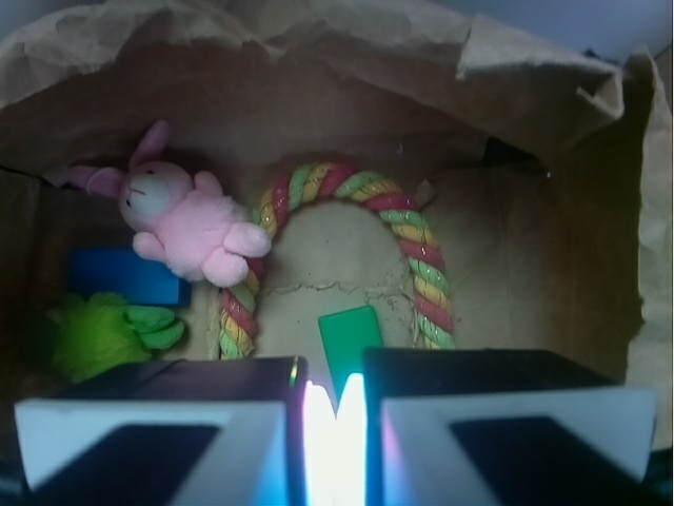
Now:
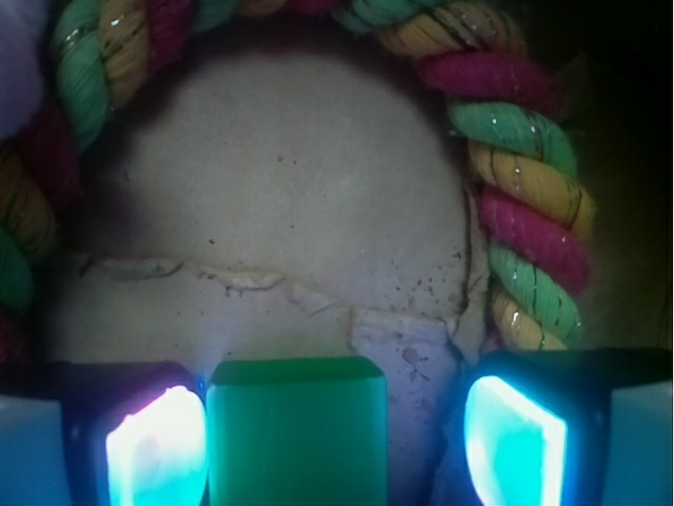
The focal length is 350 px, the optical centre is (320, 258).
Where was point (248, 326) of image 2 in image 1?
[327, 301]
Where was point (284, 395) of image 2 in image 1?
[344, 318]
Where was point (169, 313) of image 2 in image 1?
[300, 302]
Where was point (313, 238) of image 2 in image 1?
[343, 266]
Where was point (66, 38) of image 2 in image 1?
[257, 222]
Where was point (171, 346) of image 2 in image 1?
[303, 313]
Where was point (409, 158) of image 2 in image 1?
[372, 229]
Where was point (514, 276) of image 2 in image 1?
[412, 264]
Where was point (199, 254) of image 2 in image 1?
[306, 280]
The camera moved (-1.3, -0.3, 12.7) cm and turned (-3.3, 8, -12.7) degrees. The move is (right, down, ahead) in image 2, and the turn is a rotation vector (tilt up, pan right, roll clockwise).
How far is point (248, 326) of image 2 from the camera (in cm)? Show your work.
Match in image 1: (327, 301)
Lens distortion: small
Corrected for the turn = (327, 301) rotated by (3.3, -8, 12.7) degrees = (271, 276)
Disparity in y = 276 - 326 = -50 px
Pixels from centre = 276 - 258 = 18 px
Depth = (focal length * move down - pixels from centre * move ahead) / disparity = (350 * (-0.3) - 18 * 12.7) / (-50) = (-105 - 228.6) / (-50) = -333.6 / (-50) = 6.7 cm
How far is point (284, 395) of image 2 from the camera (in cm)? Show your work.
Match in image 1: (344, 318)
Lens distortion: small
Corrected for the turn = (344, 318) rotated by (3.3, -8, 12.7) degrees = (284, 296)
Disparity in y = 296 - 395 = -99 px
Pixels from centre = 296 - 258 = 38 px
Depth = (focal length * move down - pixels from centre * move ahead) / disparity = (350 * (-0.3) - 38 * 12.7) / (-99) = (-105 - 482.6) / (-99) = -587.6 / (-99) = 5.9 cm
